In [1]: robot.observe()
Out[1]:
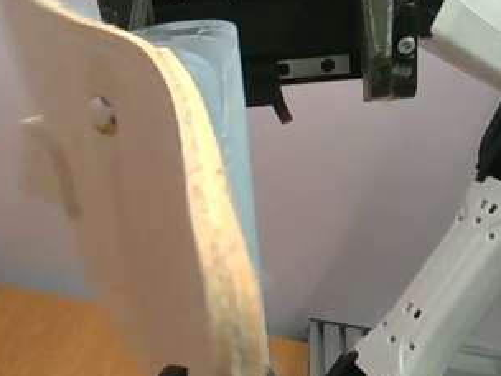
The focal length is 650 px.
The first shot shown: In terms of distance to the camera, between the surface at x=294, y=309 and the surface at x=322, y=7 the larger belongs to the surface at x=294, y=309.
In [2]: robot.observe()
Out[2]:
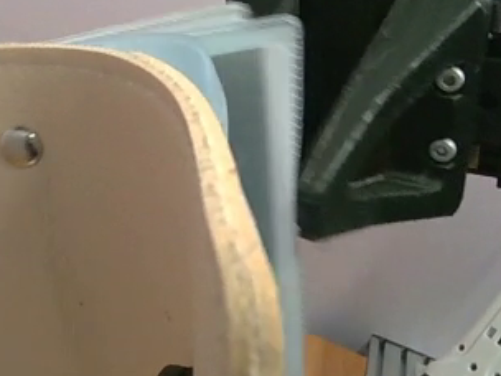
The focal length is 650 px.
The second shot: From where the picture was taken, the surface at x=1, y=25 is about 85.8 centimetres away.
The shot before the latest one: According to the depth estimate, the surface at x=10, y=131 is 83.2 centimetres from the camera.
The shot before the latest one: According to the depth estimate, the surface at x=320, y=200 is 83.2 centimetres from the camera.
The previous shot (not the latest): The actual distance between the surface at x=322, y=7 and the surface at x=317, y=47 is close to 1.8 centimetres.
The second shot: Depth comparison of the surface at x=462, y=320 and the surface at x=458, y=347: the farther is the surface at x=462, y=320.
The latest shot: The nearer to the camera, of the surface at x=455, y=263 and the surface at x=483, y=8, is the surface at x=483, y=8.
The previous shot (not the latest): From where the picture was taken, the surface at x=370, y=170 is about 81.6 centimetres away.
